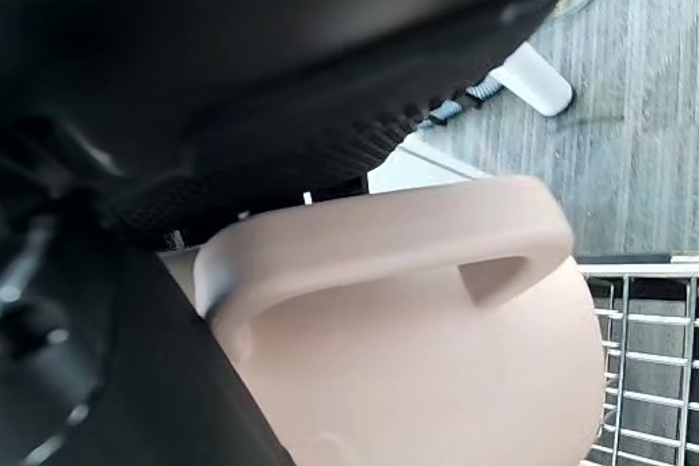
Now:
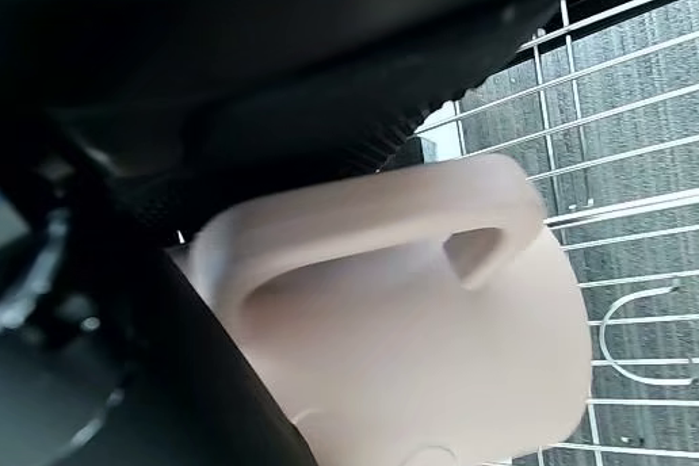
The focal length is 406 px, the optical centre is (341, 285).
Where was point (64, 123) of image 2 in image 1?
on the gripper
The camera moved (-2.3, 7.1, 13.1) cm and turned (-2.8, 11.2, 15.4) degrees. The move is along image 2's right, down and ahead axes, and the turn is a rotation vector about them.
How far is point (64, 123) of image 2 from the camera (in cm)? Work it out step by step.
In image 1: it moves with the camera, so can't triangulate
Depth by eye ≈ 4.6 cm
